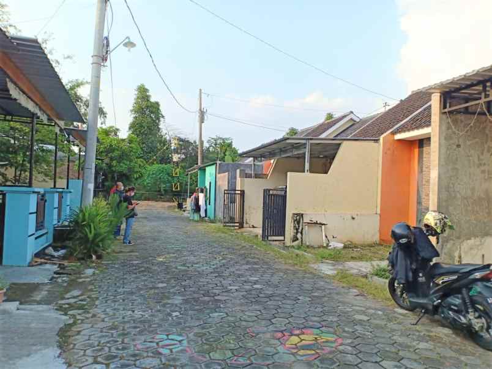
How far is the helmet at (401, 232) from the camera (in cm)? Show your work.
Edges: (402, 221), (402, 244)
Actual span: about 29.6 cm
Apparent span = 244 - 221 = 23 px
Focal length: about 390 px
Distance from the camera = focal length * actual span / apparent span = 390 * 29.6 / 23 = 501.9 cm
